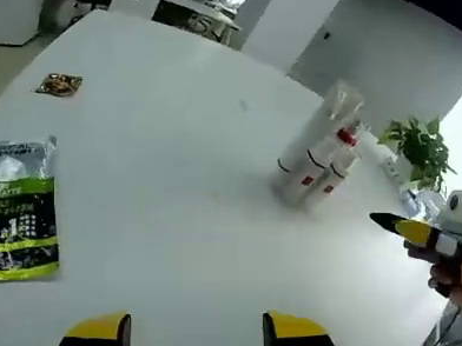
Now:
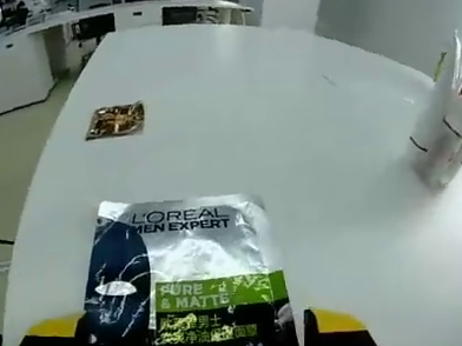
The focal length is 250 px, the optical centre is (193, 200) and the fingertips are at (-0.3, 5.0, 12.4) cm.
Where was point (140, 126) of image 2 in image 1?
[73, 93]
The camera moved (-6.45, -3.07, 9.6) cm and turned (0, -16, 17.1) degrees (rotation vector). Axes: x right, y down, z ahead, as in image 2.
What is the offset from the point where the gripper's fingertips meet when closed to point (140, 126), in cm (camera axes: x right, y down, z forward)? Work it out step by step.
Same point in image 1: (73, 93)
Lens distortion: too large to triangulate
Estimated depth: about 25.0 cm
Right of the camera: about -5.6 cm
Down from the camera: about -7.8 cm
From the fingertips = (right, down, depth) - fingertips = (-5.6, -7.8, 25.0) - (-0.3, 5.0, 12.4) = (-5.3, -12.8, 12.6) cm
Between the fingers? no
